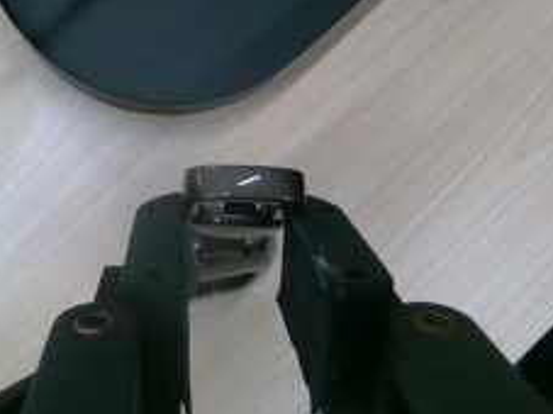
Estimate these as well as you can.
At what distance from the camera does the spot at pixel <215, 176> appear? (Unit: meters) ~0.110 meters.
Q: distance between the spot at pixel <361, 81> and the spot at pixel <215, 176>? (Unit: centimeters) ~16.0 centimeters.
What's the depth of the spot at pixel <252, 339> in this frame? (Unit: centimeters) ~24.2 centimeters.
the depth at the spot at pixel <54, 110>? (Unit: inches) ~8.6 inches.
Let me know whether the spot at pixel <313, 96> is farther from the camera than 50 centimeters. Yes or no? No.
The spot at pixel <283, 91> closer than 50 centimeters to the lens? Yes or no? Yes.
